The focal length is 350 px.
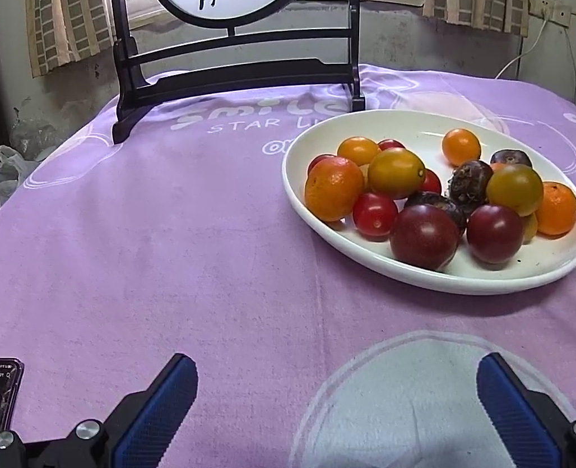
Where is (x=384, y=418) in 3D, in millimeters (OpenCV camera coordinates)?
(44, 88, 142)

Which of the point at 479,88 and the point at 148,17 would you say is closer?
the point at 479,88

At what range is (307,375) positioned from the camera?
0.542ft

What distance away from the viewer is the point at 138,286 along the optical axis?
0.223 m

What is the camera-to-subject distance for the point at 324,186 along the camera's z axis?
0.215 m

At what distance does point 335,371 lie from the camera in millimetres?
165

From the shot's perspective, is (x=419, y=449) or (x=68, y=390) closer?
(x=419, y=449)

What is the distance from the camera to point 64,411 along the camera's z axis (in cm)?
15.2

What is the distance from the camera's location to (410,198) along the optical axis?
0.727ft

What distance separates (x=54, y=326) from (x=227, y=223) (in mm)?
156

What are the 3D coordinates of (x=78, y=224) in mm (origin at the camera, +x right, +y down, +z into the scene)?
(-202, -13, 286)

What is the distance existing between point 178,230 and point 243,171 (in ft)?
0.305

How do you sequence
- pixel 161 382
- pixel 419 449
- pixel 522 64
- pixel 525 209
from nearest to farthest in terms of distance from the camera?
pixel 161 382 < pixel 419 449 < pixel 525 209 < pixel 522 64

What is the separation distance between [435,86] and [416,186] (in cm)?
36.4

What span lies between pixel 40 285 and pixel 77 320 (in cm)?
6.9

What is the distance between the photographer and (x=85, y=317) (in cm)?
20.4

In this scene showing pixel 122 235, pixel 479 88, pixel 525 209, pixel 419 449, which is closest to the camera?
pixel 419 449

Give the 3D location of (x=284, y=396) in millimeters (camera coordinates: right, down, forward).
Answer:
(-3, 80, 157)

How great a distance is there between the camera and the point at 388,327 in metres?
0.181

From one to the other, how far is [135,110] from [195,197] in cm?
29.7

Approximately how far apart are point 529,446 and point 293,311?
0.487 feet

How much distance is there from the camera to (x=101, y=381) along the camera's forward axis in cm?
16.7

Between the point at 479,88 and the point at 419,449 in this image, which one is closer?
the point at 419,449
